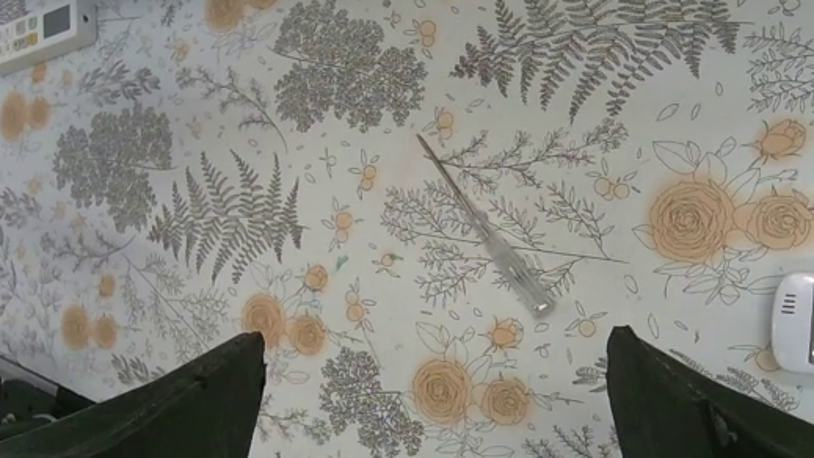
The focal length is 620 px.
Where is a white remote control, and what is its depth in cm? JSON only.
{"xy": [61, 27], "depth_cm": 51.6}
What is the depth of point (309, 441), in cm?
41.8
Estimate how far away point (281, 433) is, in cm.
42.9
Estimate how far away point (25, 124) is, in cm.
57.1
